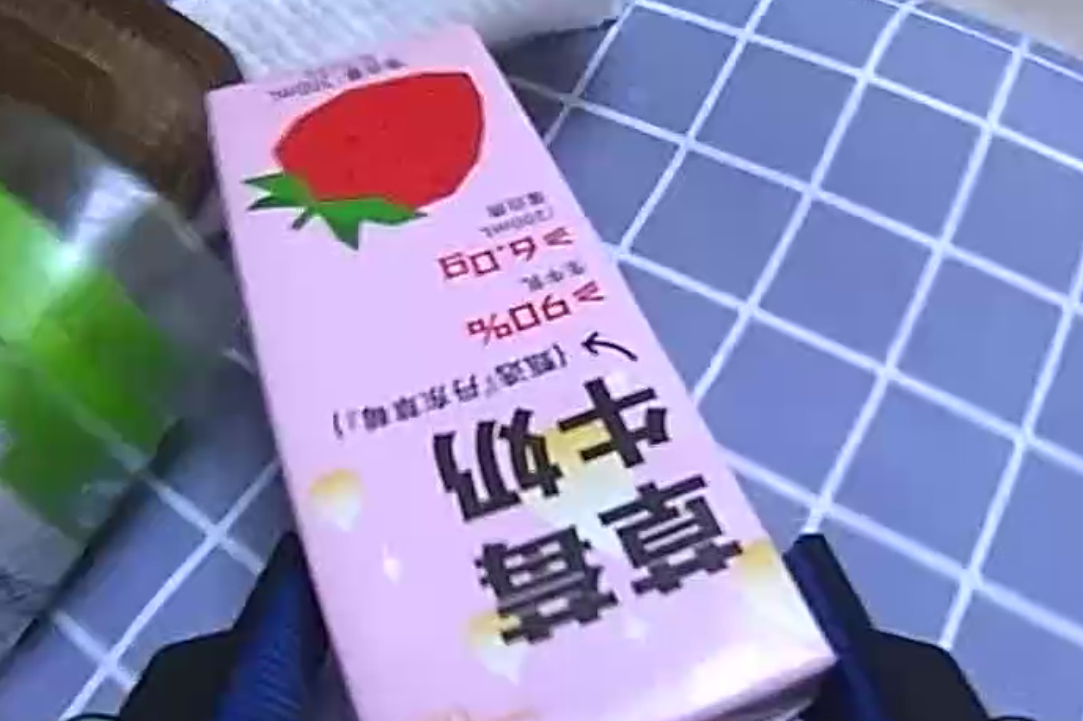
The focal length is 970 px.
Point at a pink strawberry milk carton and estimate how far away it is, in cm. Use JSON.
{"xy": [563, 616], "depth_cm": 9.6}
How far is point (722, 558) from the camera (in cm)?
10.0
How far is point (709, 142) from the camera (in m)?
0.186
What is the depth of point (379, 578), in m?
0.100
